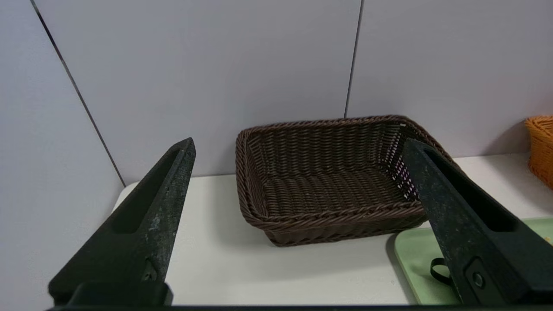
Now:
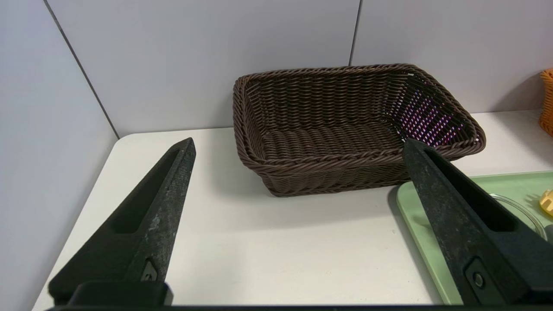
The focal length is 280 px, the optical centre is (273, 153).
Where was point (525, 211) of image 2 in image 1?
hidden
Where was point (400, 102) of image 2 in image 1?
[394, 150]
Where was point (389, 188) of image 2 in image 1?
[387, 236]
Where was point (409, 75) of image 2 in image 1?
[401, 125]
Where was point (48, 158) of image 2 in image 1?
[59, 213]
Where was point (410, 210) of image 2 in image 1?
[407, 259]
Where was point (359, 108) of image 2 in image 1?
[355, 155]
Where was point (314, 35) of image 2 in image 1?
[311, 92]
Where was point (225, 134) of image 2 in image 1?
[227, 182]
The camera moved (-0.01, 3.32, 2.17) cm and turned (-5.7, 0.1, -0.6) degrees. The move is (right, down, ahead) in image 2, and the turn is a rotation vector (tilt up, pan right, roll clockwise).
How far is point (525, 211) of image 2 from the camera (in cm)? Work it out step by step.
Same point in image 1: hidden, so can't triangulate
Depth ≈ 31.0 cm
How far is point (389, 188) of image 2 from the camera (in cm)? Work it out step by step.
Same point in image 1: (387, 236)
Lens distortion: small
Without the rotation = (387, 236) rotated by (5.7, -0.1, 0.6) degrees = (383, 208)
Parallax in y = 208 - 188 = 20 px
Pixels from centre = 208 - 153 = 55 px
Depth = (focal length × move down - pixels from centre × move ahead) / parallax = (280 × 3.32 - 55 × 2.17) / 20 = (929.6 - 119.35) / 20 = 810.25 / 20 = 40.5 cm
